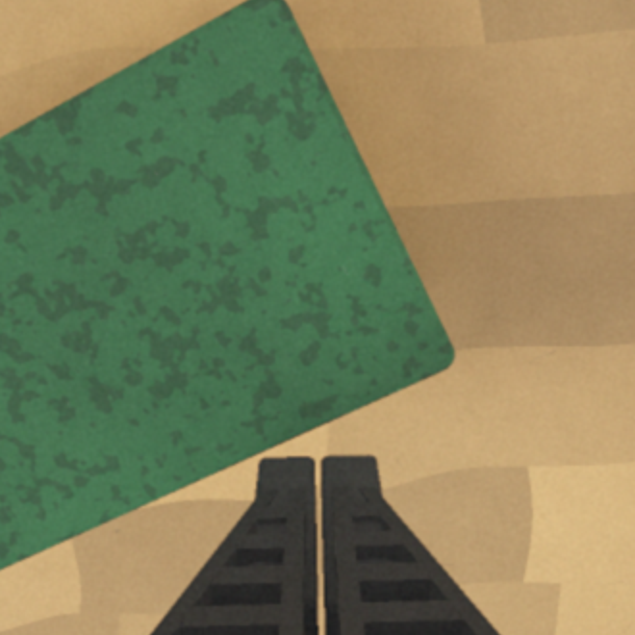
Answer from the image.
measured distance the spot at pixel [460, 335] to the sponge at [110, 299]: 76 mm
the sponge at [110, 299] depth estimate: 98 mm
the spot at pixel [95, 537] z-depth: 158 mm
